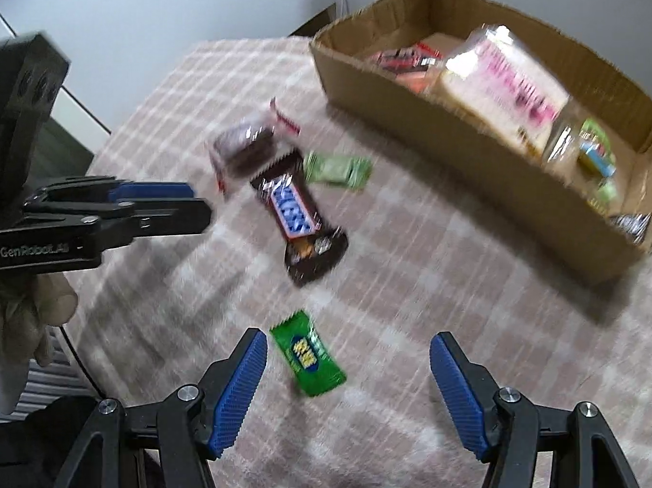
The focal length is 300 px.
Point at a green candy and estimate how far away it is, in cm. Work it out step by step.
Pixel: (308, 361)
Endpoints: (283, 320), (329, 391)
Size in the image = √((329 − 283)² + (391 − 320)²) = 85 px
True size ≈ 4.7 cm
Distance = focal length × true size ÷ size in the image = 300 × 4.7 ÷ 85 = 16.6 cm
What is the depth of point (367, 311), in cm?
16.5
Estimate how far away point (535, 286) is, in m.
0.151
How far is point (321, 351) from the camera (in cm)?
15.4
